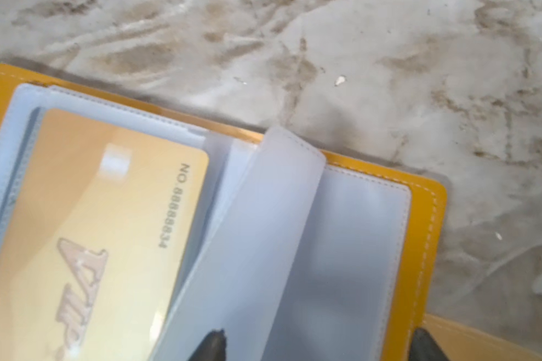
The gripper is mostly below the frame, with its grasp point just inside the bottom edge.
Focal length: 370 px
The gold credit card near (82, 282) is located 0.07 m from the end effector's fingertips.
